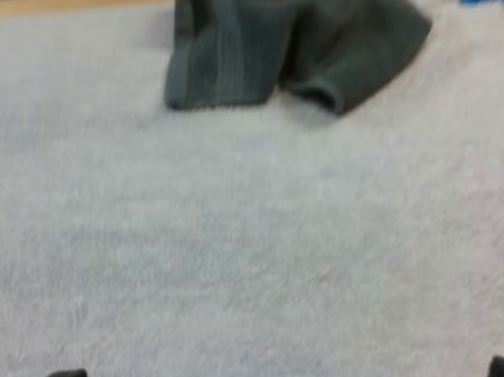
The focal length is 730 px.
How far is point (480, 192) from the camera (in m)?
0.455
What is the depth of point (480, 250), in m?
0.423
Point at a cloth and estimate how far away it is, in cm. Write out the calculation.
Position in the image: (253, 31)
Edges: (175, 33), (423, 40)
Apparent size = √((423 - 175)² + (40 - 33)²) = 248 px
Actual size ≈ 19.9 cm
Distance from the camera = focal length · actual size / apparent size = 730 · 19.9 / 248 = 58.6 cm
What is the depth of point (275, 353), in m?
0.392
